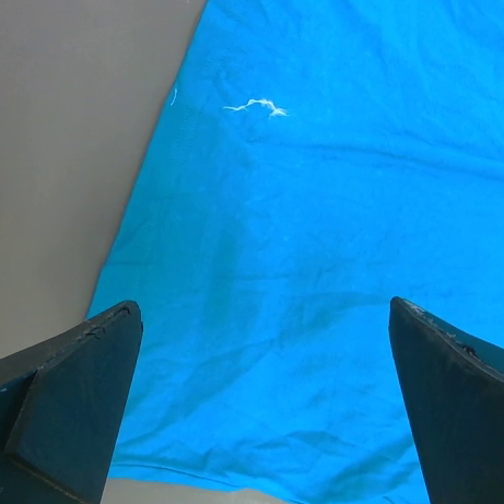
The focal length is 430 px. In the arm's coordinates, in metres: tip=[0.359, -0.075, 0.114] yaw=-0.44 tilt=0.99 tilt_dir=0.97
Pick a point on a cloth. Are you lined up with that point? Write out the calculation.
Cloth: at (360, 150)
Spot straight below the gripper: (226, 305)
Gap right in the picture ≈ 0.082 m
Gap up in the picture ≈ 0.094 m
Picture right, in the arm's axes = (cos(yaw), sin(yaw)) = (cos(-0.44), sin(-0.44)) = (0.905, -0.426)
Picture up, in the arm's axes = (-sin(yaw), cos(yaw)) = (0.426, 0.905)
Move = gap right × picture right + gap up × picture up = 0.082 × (0.905, -0.426) + 0.094 × (0.426, 0.905) = (0.114, 0.050) m
New position = tip + move = (0.359, -0.075) + (0.114, 0.050) = (0.473, -0.025) m
Length of the move = √(0.114² + 0.050²) = 0.124 m
Lined up (within 0.02 m)? 0.124 ≥ 0.02, so no
